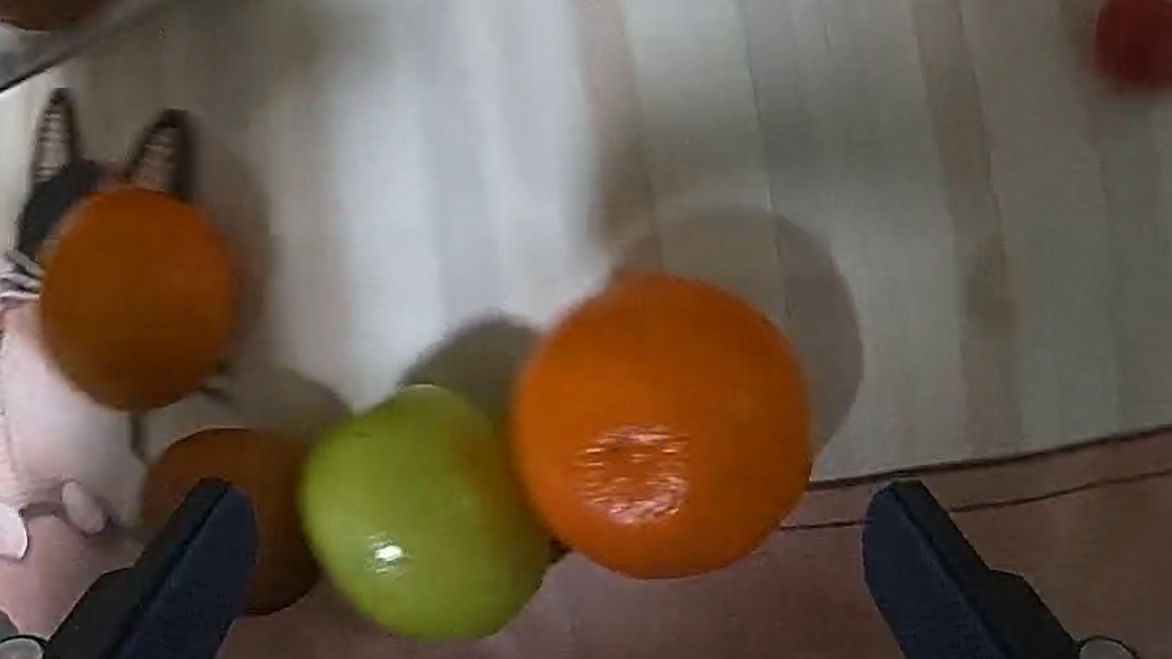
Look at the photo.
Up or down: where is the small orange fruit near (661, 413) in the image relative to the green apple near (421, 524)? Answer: up
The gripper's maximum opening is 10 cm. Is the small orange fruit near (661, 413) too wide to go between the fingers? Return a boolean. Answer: false
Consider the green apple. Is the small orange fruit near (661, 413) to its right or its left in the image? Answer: right
